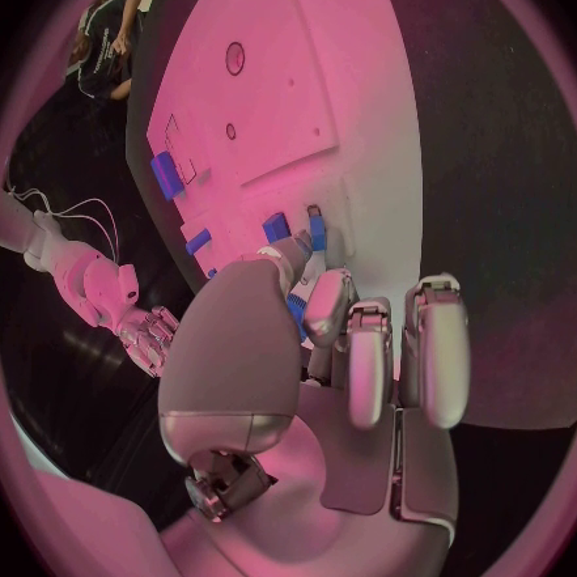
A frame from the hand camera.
depth check: the spot at x=315, y=126 beyond the spot at x=361, y=93? Yes or no?

Yes

Checking: how far is the spot at x=425, y=220 from my camera right now? (Unit: centimetres)

9.1 cm

Please estimate how far the spot at x=361, y=93 lies from the spot at x=187, y=272. (Unit: centimetres)

62.2 cm

Tell me which of the spot at x=305, y=172 and the spot at x=187, y=272 is more distant from the lens.

The spot at x=187, y=272

What's the camera-distance offset of the spot at x=228, y=223 beyond the spot at x=373, y=241? (Unit: centimetres)

10.3 cm

What is the Euclidean distance between the spot at x=373, y=241 and the spot at x=228, y=223? (Unit: centimetres)

18.3 cm

